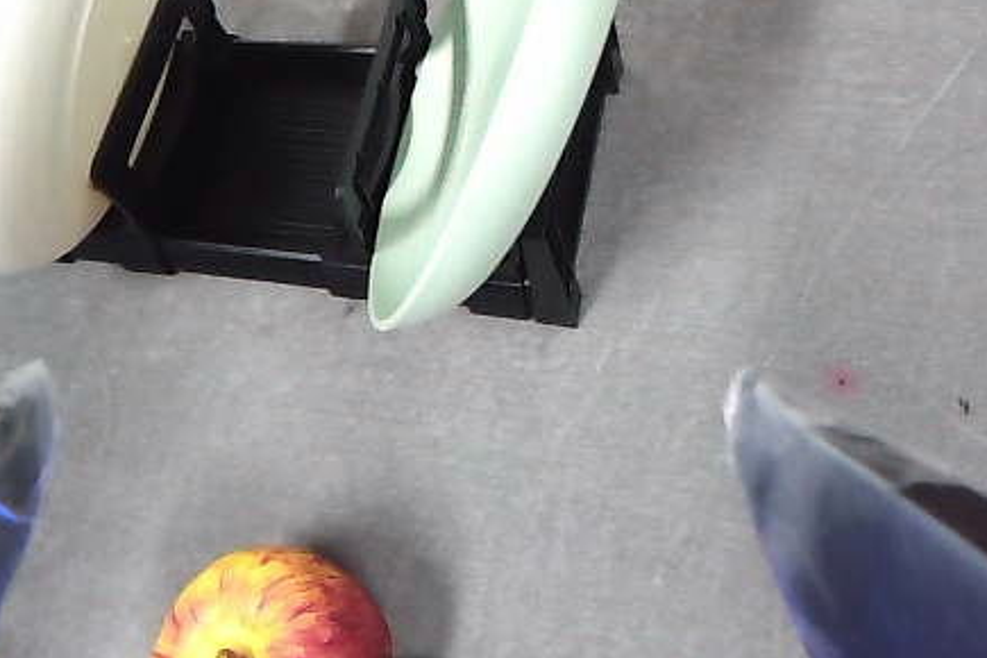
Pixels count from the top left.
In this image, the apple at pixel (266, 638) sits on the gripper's left.
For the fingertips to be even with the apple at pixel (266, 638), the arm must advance 12.0 cm.
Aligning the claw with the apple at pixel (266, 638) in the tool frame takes 3.8 cm left and 15.7 cm down.
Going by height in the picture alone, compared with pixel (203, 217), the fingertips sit lower.
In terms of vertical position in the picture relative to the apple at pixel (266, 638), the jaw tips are further up.
